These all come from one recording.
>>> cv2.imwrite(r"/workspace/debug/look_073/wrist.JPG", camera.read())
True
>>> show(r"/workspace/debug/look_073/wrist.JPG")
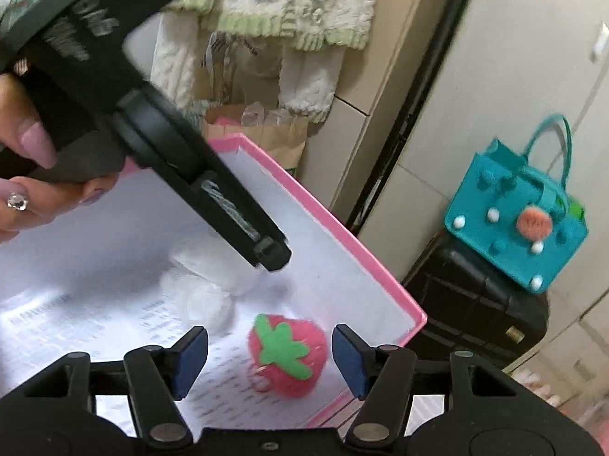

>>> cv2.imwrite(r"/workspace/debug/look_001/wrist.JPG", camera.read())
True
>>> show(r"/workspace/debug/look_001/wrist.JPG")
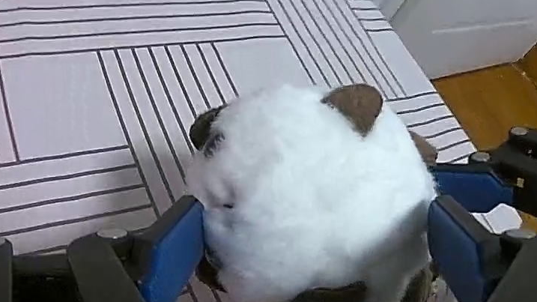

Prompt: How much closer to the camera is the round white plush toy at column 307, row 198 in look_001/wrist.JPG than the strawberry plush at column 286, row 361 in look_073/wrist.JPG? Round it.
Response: 9 cm

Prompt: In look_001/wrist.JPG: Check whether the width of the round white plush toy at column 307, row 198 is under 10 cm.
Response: Yes

